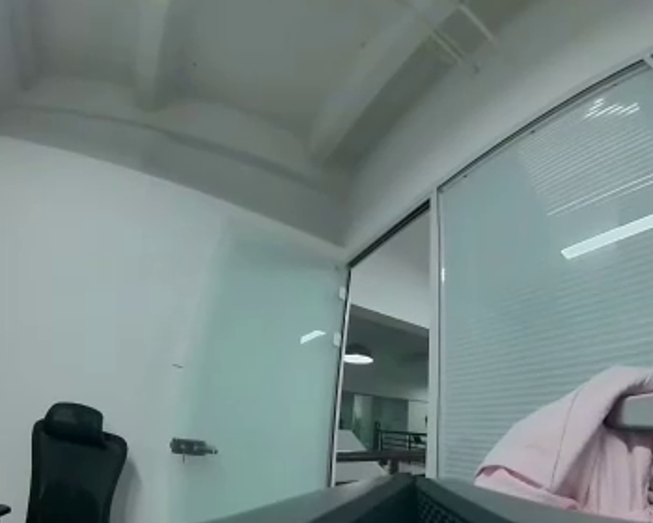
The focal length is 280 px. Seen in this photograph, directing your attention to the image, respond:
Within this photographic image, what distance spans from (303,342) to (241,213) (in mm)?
974

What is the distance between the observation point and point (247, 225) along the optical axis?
2028 millimetres

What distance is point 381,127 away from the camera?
2.575m

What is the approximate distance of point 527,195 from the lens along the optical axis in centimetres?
91.1

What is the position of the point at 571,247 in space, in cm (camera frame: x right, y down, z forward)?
(72.4, -8.9, 66.6)

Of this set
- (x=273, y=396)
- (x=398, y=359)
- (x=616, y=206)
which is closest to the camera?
(x=616, y=206)

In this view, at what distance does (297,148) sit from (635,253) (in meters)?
2.626

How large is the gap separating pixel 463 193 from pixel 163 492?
2145 mm

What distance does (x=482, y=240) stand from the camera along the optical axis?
1.035m

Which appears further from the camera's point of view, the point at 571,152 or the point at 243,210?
the point at 243,210

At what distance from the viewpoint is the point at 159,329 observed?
1534mm

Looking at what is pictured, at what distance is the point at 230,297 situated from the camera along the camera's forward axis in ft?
5.789

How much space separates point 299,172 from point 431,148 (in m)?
1.222

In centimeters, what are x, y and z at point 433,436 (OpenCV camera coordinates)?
(36.6, 62.5, 83.1)

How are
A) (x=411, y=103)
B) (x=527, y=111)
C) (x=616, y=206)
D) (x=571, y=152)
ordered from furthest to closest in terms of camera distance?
(x=411, y=103) > (x=527, y=111) > (x=571, y=152) > (x=616, y=206)

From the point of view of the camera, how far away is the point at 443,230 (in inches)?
50.83

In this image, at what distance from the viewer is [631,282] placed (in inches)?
18.19

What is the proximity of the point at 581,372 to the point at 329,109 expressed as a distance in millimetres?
2587

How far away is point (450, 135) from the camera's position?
1.581 meters

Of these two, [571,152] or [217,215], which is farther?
[217,215]

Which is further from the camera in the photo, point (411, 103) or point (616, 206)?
point (411, 103)

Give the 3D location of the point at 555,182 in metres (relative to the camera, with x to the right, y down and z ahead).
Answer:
(0.772, -0.337, 0.813)

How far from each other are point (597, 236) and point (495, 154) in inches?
27.45
